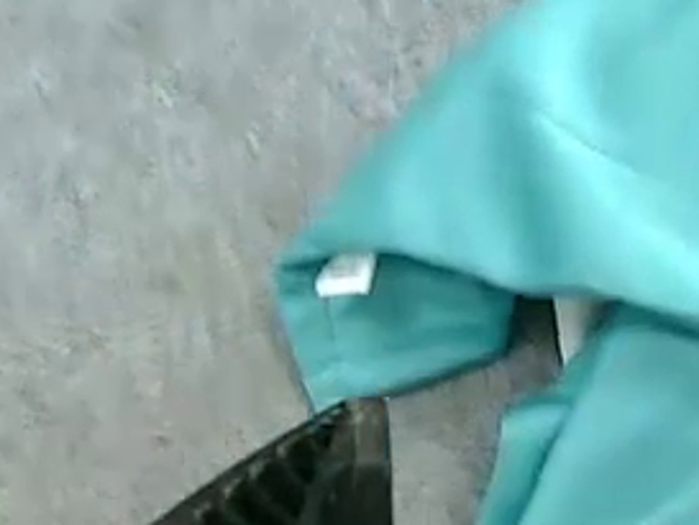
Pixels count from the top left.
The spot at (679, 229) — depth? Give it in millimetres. 260 millimetres
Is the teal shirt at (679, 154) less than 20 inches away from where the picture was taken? yes
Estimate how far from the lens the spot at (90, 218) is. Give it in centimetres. 31.8 centimetres
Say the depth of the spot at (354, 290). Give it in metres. 0.295 metres
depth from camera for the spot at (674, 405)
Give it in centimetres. 26.7 centimetres
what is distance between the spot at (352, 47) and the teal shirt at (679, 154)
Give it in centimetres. 10.3 centimetres
